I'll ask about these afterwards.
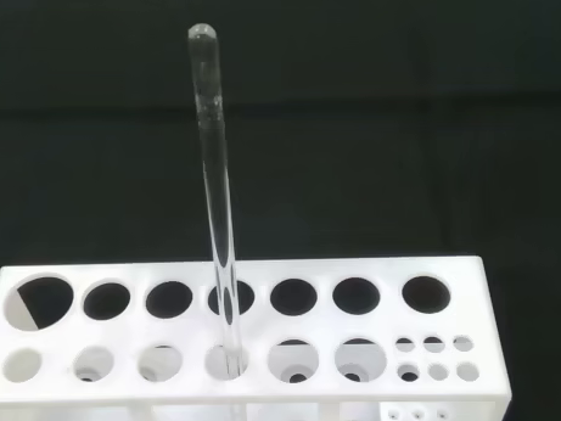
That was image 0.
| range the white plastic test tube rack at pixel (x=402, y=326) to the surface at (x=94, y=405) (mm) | 134 |
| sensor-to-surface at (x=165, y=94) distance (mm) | 566 |
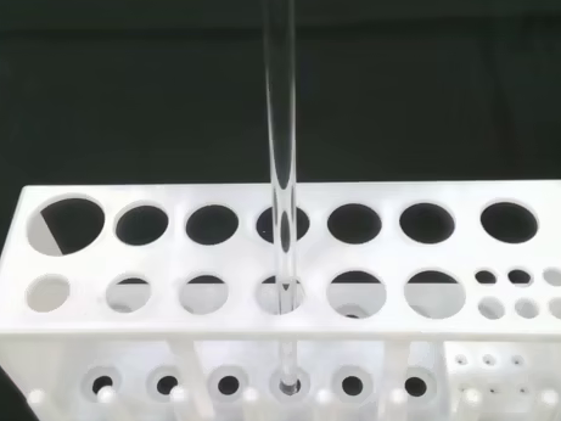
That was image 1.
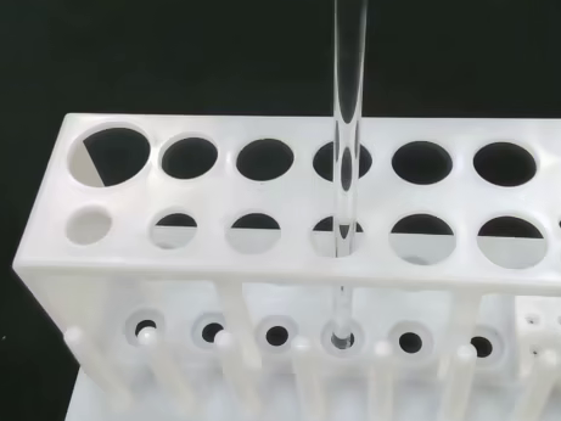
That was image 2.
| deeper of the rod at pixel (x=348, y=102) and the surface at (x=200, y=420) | surface at (x=200, y=420) |
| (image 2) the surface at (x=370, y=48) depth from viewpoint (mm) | 425 |
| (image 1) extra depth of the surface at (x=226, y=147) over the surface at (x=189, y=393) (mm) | 160 |
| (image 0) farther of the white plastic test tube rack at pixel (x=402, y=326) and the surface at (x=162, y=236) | surface at (x=162, y=236) |
